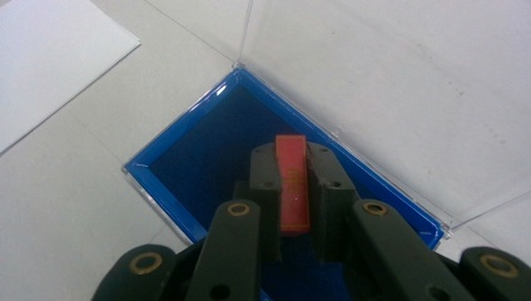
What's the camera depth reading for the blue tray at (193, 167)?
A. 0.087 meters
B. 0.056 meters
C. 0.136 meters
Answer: C
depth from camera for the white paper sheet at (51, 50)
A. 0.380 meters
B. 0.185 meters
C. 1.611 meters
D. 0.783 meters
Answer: B
